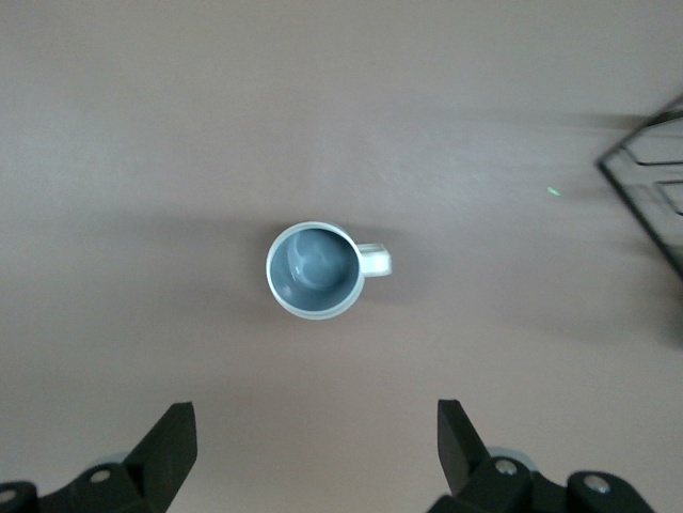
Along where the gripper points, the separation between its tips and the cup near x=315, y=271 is 27.7 centimetres.
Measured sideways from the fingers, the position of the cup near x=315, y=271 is 1.7 centimetres left.
